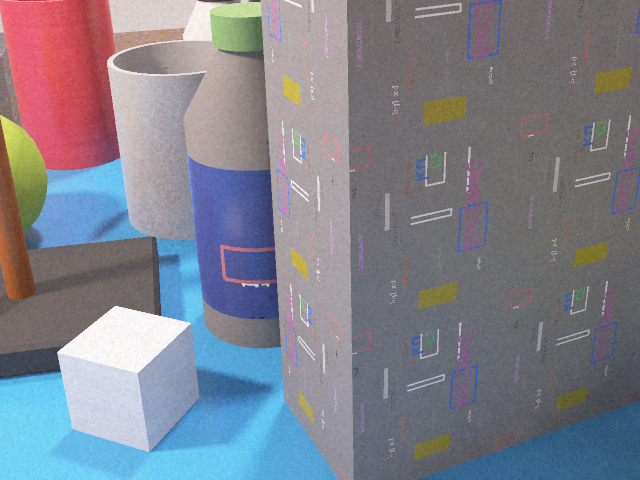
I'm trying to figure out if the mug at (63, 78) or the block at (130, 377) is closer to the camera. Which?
The block.
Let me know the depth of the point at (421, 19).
22.2 centimetres.
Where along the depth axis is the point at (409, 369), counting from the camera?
27.1 centimetres.
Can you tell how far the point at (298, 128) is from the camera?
26.0 centimetres.
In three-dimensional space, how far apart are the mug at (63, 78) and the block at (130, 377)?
30.5 centimetres.
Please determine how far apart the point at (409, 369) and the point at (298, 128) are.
8.4 centimetres.
